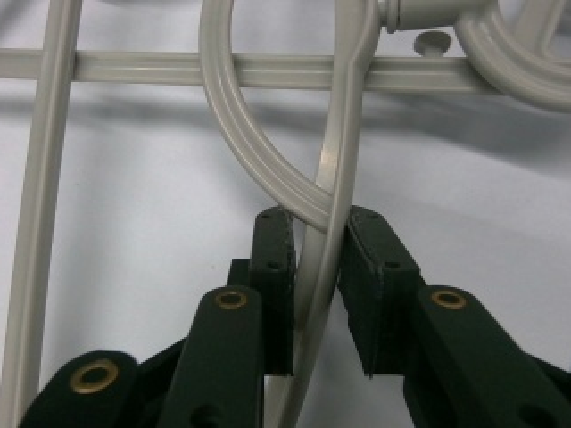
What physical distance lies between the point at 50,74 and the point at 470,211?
125 mm

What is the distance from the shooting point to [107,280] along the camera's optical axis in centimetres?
12.6

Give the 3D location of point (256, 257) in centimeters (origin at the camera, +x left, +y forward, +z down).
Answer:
(0.6, 7.6, 0.9)

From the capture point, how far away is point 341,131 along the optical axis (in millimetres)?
86

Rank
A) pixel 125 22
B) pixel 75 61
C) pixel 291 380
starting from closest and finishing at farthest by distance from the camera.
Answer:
pixel 291 380 < pixel 75 61 < pixel 125 22

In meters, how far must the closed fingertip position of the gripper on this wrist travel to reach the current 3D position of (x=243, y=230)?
0.024

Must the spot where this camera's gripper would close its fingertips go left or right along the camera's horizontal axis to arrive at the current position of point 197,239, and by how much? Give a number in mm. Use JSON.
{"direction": "left", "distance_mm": 37}

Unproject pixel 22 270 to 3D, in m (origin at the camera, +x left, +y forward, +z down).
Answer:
(0.069, 0.100, 0.015)

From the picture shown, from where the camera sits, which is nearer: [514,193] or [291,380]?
[291,380]

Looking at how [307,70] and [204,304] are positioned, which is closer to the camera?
[204,304]

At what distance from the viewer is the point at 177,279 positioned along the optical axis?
122 millimetres

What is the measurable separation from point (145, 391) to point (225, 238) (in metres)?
0.067

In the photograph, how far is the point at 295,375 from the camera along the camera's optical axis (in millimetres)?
85

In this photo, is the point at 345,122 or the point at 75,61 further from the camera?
the point at 75,61

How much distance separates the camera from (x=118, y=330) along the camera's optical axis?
0.120 metres

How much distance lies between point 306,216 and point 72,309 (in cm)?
8.8

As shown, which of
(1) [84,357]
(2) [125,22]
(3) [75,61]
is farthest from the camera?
(2) [125,22]

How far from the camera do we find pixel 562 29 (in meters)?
0.125

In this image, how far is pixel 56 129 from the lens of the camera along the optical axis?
10.6cm

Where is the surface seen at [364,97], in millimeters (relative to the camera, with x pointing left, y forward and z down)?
(-27, 130, -39)

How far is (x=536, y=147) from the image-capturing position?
4.57 inches

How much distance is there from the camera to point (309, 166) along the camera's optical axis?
12.6 cm

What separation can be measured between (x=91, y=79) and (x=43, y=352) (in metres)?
0.082

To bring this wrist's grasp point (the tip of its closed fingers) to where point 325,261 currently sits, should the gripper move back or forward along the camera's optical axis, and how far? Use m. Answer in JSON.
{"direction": "back", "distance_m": 0.026}

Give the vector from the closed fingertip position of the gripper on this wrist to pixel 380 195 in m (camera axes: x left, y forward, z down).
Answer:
(-0.021, 0.007, -0.012)

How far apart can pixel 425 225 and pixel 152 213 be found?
0.088m
